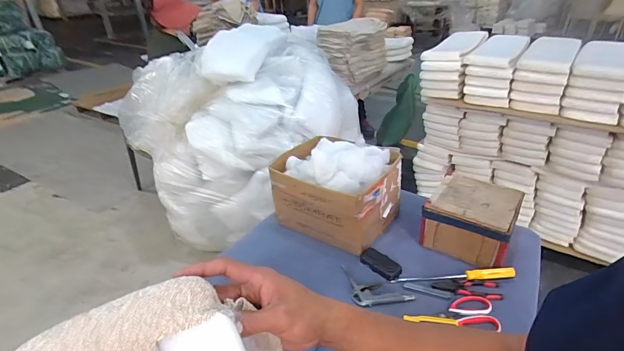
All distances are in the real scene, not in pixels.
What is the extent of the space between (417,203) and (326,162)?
1.168ft

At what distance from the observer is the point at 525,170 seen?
1.724 metres

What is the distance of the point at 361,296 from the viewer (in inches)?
32.16

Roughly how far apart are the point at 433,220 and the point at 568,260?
4.528 ft

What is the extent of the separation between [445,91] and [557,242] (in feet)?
3.225

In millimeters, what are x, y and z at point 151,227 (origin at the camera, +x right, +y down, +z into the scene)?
(-1023, 334, 2380)

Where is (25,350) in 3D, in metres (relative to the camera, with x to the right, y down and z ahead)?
(-0.230, 0.142, 0.304)

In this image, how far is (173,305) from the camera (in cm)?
31.3

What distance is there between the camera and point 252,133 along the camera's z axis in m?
1.578

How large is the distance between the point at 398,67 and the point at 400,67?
1.1cm

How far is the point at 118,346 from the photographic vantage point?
0.297 metres

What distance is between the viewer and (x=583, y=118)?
4.537 ft

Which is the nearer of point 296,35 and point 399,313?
point 399,313

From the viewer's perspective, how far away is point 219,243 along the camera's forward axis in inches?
77.58

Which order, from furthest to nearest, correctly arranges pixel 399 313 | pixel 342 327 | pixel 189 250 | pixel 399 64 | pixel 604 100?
pixel 399 64 > pixel 189 250 > pixel 604 100 > pixel 399 313 > pixel 342 327

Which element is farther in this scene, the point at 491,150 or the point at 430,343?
the point at 491,150

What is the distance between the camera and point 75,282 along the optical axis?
2.057 meters

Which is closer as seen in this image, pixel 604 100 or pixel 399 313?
pixel 399 313

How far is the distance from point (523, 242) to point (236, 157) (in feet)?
3.805

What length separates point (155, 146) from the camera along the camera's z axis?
1649 mm

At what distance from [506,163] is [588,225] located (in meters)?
0.473

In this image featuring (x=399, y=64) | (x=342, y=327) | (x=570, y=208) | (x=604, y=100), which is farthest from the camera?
(x=399, y=64)

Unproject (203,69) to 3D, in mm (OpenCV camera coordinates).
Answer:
(-533, -522, 1853)
